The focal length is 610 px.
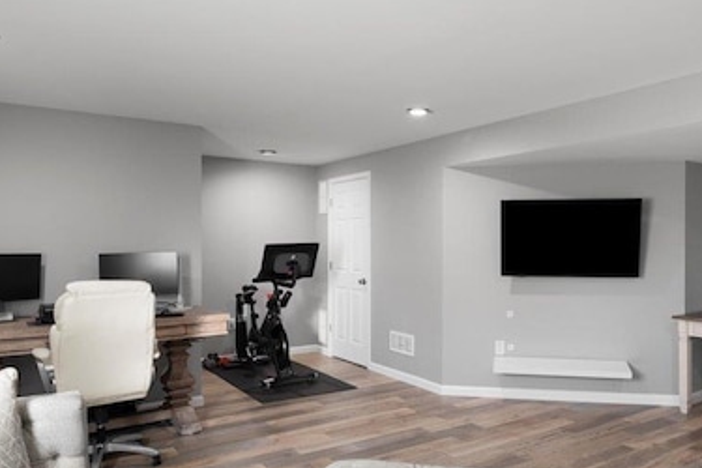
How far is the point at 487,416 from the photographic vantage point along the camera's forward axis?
448 cm

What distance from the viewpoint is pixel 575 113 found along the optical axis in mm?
4016

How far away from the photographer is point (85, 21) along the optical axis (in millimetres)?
2854

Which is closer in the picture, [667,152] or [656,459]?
[656,459]

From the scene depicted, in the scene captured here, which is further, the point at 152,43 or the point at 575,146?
the point at 575,146

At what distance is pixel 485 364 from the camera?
5.13m

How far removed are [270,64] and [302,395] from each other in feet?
9.53

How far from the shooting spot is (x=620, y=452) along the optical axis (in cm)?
357

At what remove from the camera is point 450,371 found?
5235 millimetres

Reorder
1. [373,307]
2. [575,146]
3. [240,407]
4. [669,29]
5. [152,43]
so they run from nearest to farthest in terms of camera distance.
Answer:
1. [669,29]
2. [152,43]
3. [575,146]
4. [240,407]
5. [373,307]

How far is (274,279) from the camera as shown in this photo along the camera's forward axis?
611 centimetres

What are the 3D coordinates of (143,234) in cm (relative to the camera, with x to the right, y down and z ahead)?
(-160, 1, 495)

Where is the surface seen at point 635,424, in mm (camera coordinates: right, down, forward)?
(2034, 1359, 4117)

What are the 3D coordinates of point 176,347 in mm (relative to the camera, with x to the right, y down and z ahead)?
(-1218, 810, 4458)

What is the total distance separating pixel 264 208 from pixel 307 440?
143 inches

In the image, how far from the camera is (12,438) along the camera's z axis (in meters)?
2.08

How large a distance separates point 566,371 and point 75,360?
3.44 m

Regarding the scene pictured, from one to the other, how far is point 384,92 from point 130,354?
218 centimetres

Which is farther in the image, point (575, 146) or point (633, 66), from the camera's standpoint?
point (575, 146)

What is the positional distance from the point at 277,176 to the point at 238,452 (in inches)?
157

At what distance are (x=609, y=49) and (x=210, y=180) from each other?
4836 mm

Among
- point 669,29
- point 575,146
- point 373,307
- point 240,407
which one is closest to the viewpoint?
point 669,29

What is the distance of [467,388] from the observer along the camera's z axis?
5.16 m
